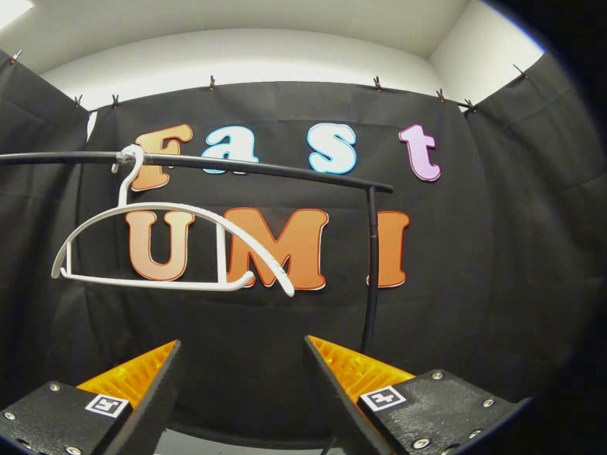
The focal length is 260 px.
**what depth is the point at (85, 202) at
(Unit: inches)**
Around 33.1 in.

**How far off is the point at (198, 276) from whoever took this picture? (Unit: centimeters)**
Around 87.5 cm.

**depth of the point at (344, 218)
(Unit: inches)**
Around 35.8 in.

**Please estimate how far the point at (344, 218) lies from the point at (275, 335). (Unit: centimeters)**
Around 55.5 cm.

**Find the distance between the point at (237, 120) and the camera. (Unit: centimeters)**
Around 105.3 cm.

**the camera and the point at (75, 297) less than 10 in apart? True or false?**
False.

